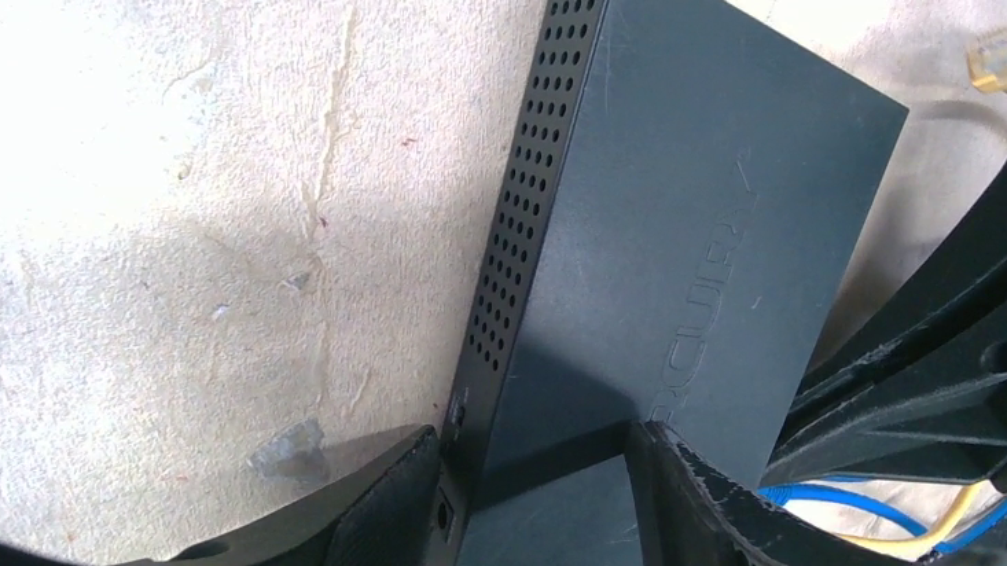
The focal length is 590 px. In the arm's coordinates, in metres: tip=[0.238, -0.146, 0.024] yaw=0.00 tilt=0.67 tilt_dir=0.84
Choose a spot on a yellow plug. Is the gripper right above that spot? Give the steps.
Yellow plug: at (1002, 51)
Going straight down, the gripper lands at: (544, 431)
Error right in the picture ≈ 0.188 m
Error up in the picture ≈ 0.098 m
Picture right, in the arm's axes = (cos(yaw), sin(yaw)) = (cos(0.00), sin(0.00)) = (1.000, 0.000)
Picture up, in the arm's axes = (-sin(yaw), cos(yaw)) = (0.000, 1.000)
Move = error right × picture right + error up × picture up = 0.188 × (1.000, 0.000) + 0.098 × (0.000, 1.000) = (0.188, 0.098) m
New position = tip + move = (0.238, -0.146) + (0.188, 0.098) = (0.426, -0.048) m
Length of the move = √(0.188² + 0.098²) = 0.212 m
Lined up (within 0.02 m)? 0.212 ≥ 0.02, so no
